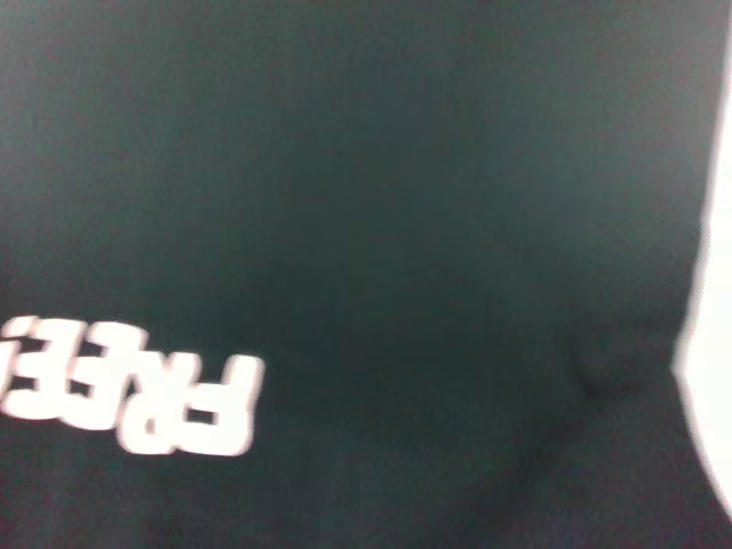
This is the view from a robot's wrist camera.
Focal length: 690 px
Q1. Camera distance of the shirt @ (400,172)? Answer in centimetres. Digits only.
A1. 33.4

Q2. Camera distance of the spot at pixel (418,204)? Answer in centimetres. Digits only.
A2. 32.5

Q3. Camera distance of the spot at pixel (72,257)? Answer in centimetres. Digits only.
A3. 39.7

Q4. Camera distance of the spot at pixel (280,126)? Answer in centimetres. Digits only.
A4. 37.2

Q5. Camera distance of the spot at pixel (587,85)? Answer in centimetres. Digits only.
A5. 31.3

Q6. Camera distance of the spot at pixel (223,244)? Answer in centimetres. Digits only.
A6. 36.0

